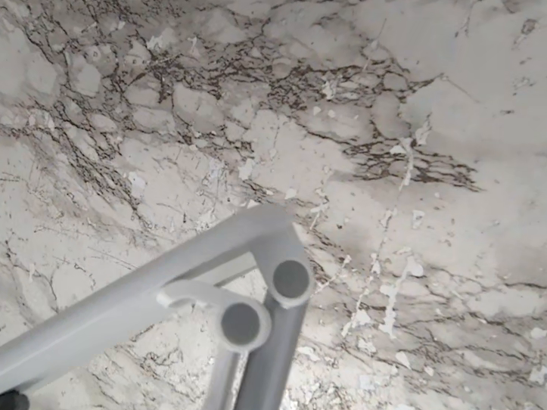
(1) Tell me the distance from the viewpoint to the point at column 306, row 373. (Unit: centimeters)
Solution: 31.4 cm
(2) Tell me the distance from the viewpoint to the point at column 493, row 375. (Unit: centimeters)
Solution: 28.3 cm
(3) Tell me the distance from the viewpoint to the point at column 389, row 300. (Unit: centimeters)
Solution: 29.5 cm
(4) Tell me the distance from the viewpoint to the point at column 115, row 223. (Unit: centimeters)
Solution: 34.9 cm
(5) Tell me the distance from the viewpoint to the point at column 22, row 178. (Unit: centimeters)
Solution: 37.4 cm
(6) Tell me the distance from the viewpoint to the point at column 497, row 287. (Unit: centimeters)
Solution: 27.9 cm
